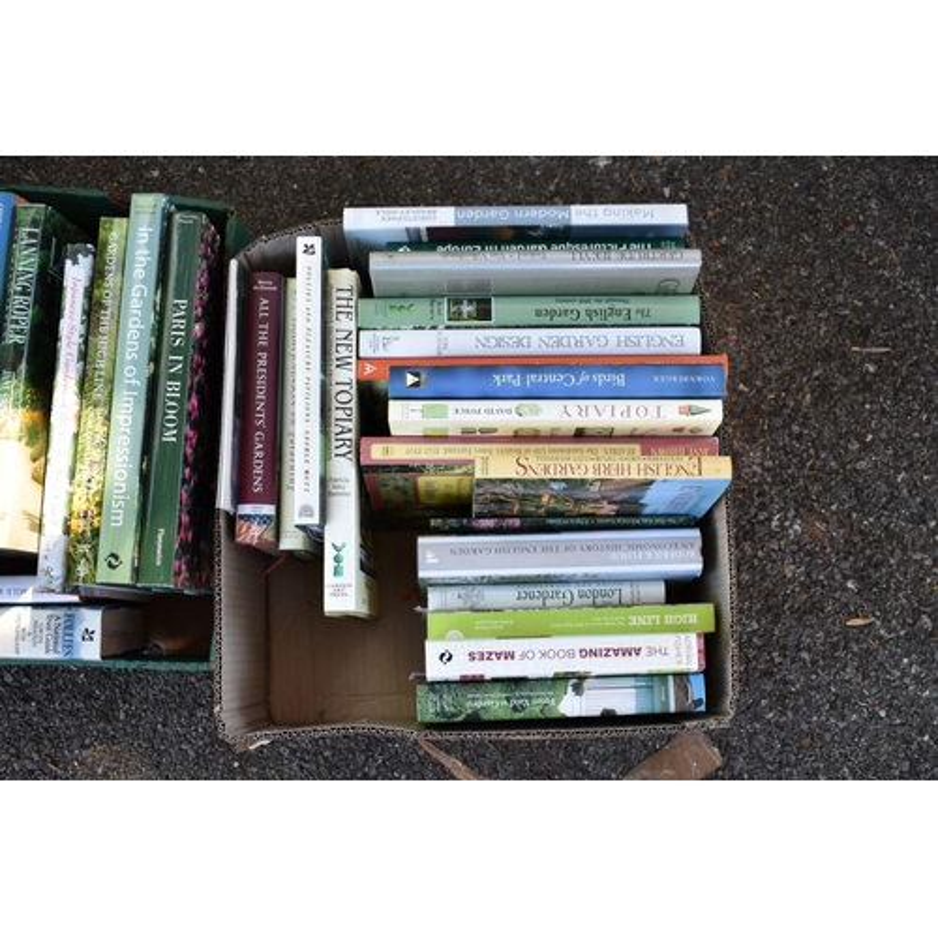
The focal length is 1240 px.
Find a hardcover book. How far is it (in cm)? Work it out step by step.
Location: (134, 389)
Opposite edges: (115, 580), (149, 194)
Span in pixels = sqrt((149 - 115)**2 + (580 - 194)**2) = 387 px
Actual span ~ 30.9 cm
Depth = focal length * actual span / span in pixels = 1240 * 30.9 / 387 = 99.0 cm
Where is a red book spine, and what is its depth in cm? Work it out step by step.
Location: (261, 415)
Opposite edges: (257, 546), (261, 272)
Span in pixels = sqrt((261 - 257)**2 + (546 - 272)**2) = 274 px
Actual span ~ 22.0 cm
Depth = focal length * actual span / span in pixels = 1240 * 22.0 / 274 = 99.6 cm
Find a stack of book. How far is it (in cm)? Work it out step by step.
Location: (541, 449)
Opposite edges: (503, 209), (586, 715)
Span in pixels = sqrt((586 - 503)**2 + (715 - 209)**2) = 513 px
Actual span ~ 40.4 cm
Depth = focal length * actual span / span in pixels = 1240 * 40.4 / 513 = 97.7 cm
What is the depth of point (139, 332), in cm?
99.0
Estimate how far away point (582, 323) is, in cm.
96.5
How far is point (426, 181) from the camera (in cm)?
125.4
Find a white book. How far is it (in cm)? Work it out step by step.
Location: (342, 464)
Opposite edges: (338, 269), (349, 614)
Span in pixels = sqrt((349 - 338)**2 + (614 - 269)**2) = 345 px
Actual span ~ 27.4 cm
Depth = focal length * actual span / span in pixels = 1240 * 27.4 / 345 = 98.5 cm
